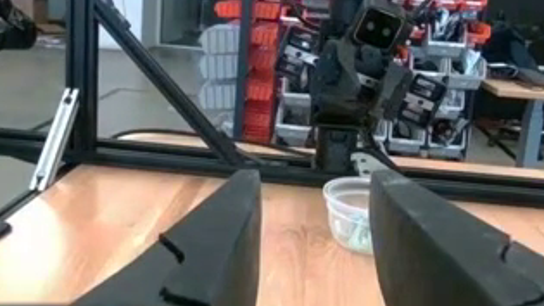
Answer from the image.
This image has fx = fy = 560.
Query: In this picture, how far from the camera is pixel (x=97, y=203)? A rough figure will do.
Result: About 26 in
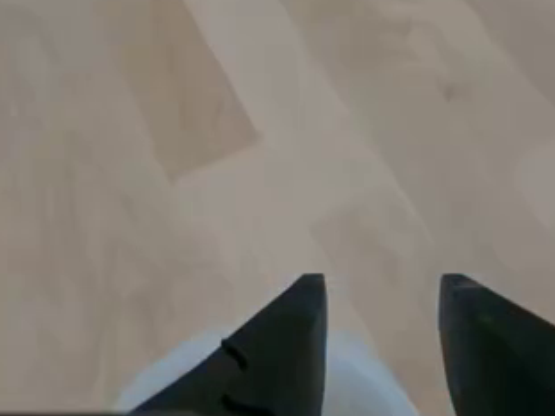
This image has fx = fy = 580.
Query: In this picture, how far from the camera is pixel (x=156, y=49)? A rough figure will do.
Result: About 12 in
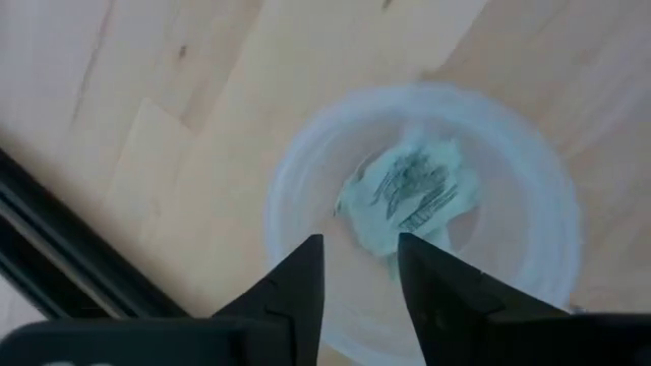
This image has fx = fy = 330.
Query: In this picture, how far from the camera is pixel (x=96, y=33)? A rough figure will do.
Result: About 8 in
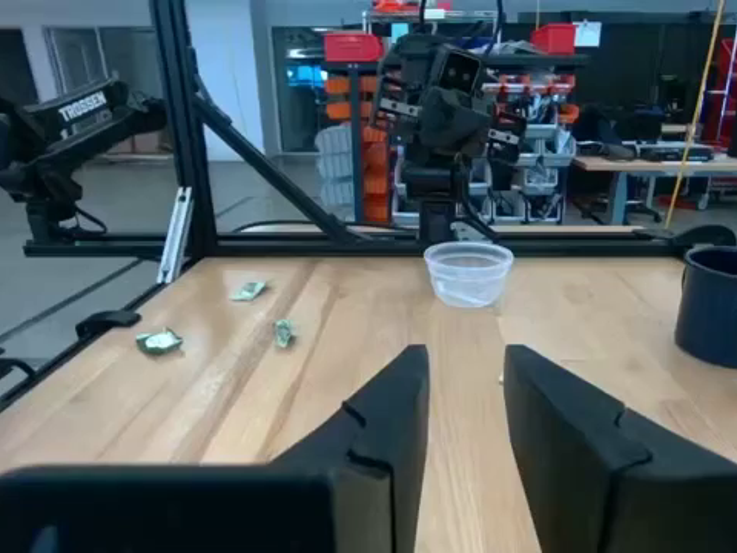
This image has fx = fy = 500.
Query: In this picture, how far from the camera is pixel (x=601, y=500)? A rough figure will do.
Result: About 2 in
